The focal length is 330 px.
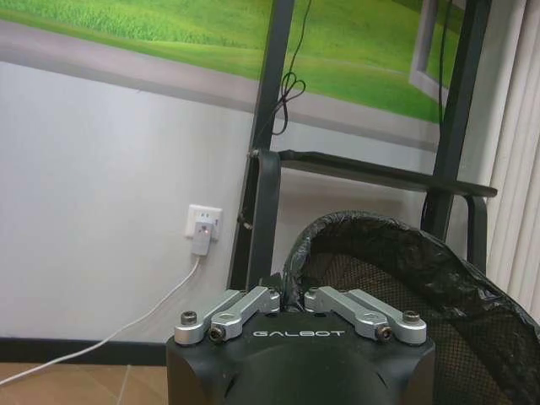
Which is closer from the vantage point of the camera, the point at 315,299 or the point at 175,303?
the point at 315,299

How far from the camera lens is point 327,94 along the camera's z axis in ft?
2.965

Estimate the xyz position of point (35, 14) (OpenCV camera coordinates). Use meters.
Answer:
(-0.519, -0.423, 0.725)

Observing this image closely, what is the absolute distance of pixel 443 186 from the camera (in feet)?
2.222

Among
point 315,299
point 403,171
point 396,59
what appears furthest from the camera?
point 396,59

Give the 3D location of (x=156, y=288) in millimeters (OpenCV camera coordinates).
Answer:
(-296, 209, 852)

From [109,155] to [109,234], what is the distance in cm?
19.3

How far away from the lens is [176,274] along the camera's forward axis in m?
0.860

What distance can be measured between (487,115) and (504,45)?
7.09 inches

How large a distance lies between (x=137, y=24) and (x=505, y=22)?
948 mm

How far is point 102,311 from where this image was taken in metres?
0.827

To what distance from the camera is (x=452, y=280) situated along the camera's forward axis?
27.8 centimetres

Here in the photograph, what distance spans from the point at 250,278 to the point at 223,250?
29.9 cm

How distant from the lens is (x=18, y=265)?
0.772 m

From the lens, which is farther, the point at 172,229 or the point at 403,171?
the point at 172,229

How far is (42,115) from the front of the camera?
0.749 metres

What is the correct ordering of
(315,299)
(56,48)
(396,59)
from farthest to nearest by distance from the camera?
1. (396,59)
2. (56,48)
3. (315,299)

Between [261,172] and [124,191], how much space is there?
0.388 m

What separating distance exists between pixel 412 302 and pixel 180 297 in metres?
0.698

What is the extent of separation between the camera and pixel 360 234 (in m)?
0.276

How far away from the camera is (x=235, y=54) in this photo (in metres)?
0.835

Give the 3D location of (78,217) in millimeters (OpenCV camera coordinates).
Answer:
(-462, 25, 791)

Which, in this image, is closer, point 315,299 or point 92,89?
point 315,299
